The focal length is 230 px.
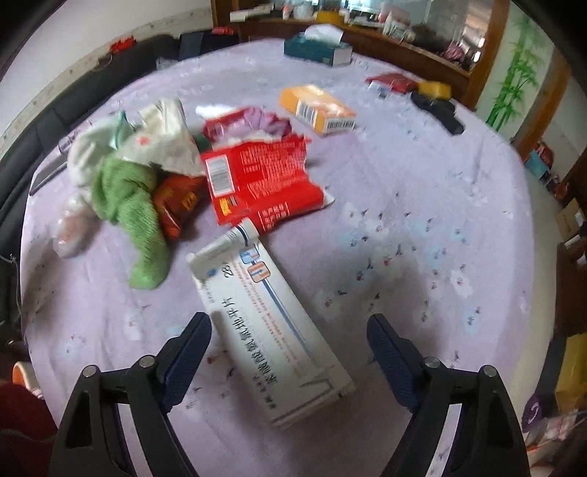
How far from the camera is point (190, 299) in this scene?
5.61 inches

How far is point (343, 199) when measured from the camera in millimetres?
182

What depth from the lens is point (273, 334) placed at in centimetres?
12.1

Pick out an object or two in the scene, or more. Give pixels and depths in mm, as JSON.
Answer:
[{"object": "orange box", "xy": [317, 108], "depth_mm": 214}, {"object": "long white medicine box", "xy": [271, 330], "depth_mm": 122}]

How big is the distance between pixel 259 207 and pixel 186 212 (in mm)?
58

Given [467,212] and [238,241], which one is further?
[467,212]

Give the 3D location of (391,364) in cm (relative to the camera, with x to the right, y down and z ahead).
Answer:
(4.3, 4.7, 8.0)

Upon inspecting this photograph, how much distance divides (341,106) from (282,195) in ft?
0.53

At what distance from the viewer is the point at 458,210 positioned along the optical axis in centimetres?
18.3

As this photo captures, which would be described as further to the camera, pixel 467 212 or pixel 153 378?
pixel 467 212

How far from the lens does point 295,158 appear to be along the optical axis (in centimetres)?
17.9

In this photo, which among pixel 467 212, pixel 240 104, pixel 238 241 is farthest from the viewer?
pixel 240 104

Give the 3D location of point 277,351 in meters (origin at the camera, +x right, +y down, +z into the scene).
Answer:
(-0.007, 0.054, 0.116)

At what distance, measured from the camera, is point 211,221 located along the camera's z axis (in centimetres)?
17.2

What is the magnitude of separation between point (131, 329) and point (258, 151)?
0.17 metres

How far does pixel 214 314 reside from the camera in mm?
125

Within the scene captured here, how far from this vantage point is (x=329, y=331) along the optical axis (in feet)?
0.44

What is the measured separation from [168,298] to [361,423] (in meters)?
0.15
